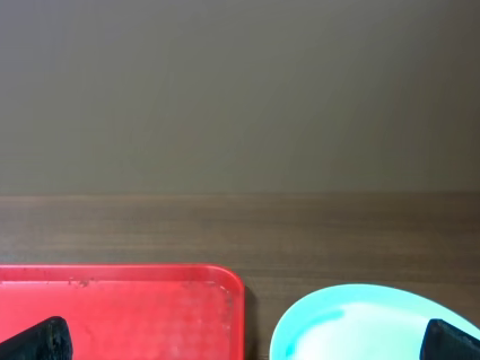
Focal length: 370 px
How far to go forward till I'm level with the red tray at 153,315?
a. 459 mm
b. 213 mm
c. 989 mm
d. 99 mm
b. 213 mm
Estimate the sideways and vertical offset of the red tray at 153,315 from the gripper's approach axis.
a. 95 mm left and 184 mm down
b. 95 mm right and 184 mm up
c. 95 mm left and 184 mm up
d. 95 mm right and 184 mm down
a. 95 mm left and 184 mm down
